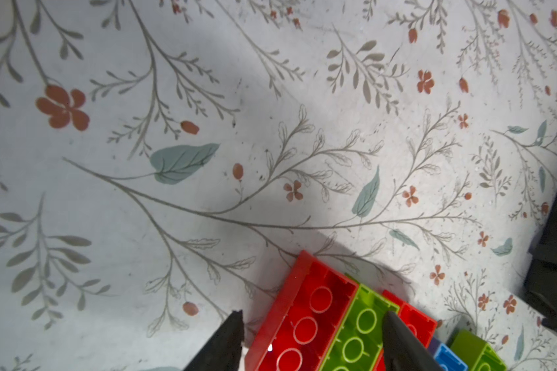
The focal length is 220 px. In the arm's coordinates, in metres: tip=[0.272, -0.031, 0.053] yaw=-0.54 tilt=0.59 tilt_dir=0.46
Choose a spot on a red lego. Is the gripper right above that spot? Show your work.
Red lego: at (299, 328)
Spot straight below the gripper: (297, 301)
Offset right in the picture ~ 0.001 m
Offset up in the picture ~ -0.013 m
Picture right, in the arm's axes = (cos(yaw), sin(yaw)) = (cos(-0.54), sin(-0.54)) = (0.858, -0.514)
Picture up, in the arm's axes = (-sin(yaw), cos(yaw)) = (0.514, 0.858)
Move = offset right * picture right + offset up * picture up = 0.001 * (0.858, -0.514) + (-0.013) * (0.514, 0.858) = (-0.006, -0.012) m
Target = tip + move = (0.272, -0.031) + (-0.006, -0.012) = (0.266, -0.043) m
Distance to move = sqrt((-0.006)**2 + (-0.012)**2) = 0.013 m
Lined up (within 0.02 m)? 0.013 < 0.02, so yes
